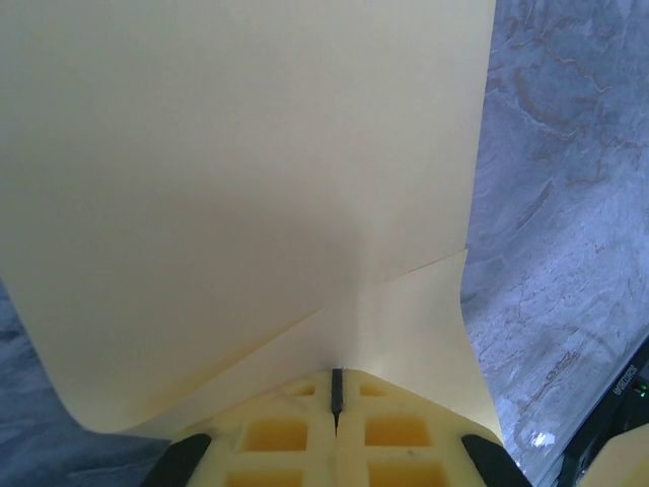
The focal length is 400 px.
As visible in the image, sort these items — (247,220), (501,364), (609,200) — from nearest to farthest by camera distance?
(247,220) → (501,364) → (609,200)

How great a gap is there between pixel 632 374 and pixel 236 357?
40.6 centimetres

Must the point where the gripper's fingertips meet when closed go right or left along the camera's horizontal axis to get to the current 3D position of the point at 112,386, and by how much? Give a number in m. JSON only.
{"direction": "left", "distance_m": 0.035}

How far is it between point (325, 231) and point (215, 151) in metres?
0.028

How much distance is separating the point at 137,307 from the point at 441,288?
3.21 inches

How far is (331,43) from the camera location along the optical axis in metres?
0.067

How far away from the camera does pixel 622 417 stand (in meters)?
0.325

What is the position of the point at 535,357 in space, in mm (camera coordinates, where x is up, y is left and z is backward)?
(-53, -97, -186)

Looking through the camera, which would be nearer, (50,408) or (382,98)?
(50,408)

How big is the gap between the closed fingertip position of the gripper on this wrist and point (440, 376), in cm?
5.2

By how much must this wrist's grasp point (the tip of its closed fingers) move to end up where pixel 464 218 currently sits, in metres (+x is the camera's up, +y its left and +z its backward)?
(0.042, -0.036, -0.017)

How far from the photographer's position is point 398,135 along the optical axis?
3.31 inches

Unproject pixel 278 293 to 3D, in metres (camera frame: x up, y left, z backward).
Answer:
(-0.010, 0.010, -0.077)

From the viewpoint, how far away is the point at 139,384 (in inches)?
2.52

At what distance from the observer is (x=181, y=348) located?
0.219ft

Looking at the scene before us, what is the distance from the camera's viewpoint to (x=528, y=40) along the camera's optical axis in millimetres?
104

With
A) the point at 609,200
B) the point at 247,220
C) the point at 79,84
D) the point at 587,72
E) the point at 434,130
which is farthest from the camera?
the point at 609,200

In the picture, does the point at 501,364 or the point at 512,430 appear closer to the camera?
the point at 501,364

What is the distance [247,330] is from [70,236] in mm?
34

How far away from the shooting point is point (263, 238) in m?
0.071

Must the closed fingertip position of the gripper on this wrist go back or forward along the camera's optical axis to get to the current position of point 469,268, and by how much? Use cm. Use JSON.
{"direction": "forward", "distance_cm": 2.7}

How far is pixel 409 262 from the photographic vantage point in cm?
10.0

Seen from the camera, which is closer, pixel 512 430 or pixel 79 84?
pixel 79 84

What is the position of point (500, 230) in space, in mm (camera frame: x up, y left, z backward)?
(4, -54, -126)

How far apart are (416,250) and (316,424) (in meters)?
0.051

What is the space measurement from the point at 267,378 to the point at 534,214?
0.108m

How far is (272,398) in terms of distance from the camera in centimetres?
7.5
